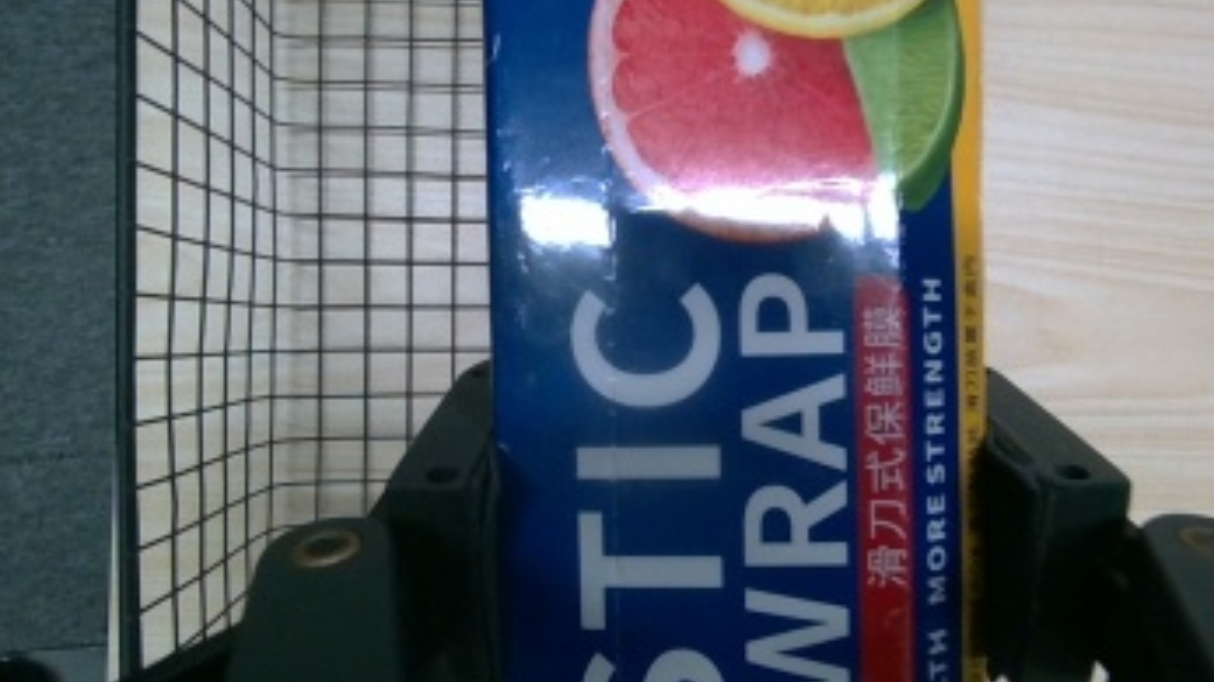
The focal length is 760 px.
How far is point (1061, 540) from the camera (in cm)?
6.9
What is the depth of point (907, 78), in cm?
7.3
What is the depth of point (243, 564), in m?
0.217
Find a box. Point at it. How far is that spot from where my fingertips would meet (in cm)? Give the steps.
Where the fingertips would meet: at (716, 411), depth ≈ 11.4 cm
Box: at (736, 99), depth ≈ 7.3 cm
Forward = object depth - fingertip depth = 7.3 - 11.4 = -4.1 cm
Right of the fingertips ≈ -0.1 cm
Down from the fingertips ≈ -3.3 cm
Straight-line distance = √(forward² + right² + down²) = √((-4.1)² + (-0.1)² + (-3.3)²) = 5.3 cm
